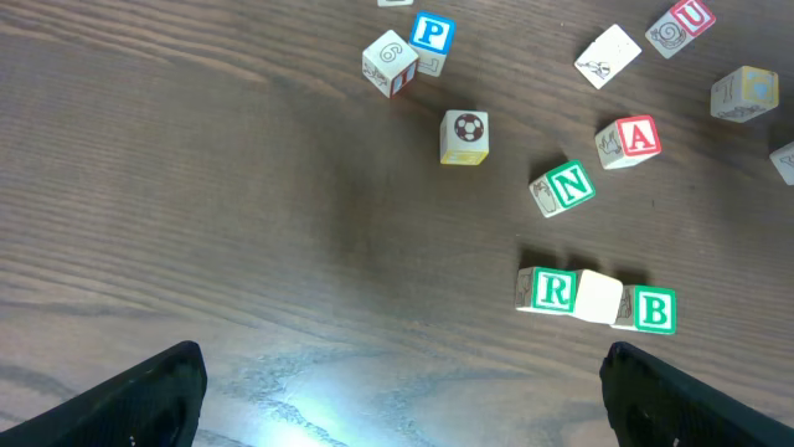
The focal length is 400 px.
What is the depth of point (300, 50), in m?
0.317
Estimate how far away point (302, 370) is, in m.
0.274
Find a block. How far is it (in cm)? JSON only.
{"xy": [611, 54], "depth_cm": 30.7}
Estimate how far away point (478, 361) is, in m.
0.285
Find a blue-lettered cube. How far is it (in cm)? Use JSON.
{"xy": [434, 29], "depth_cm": 29.6}
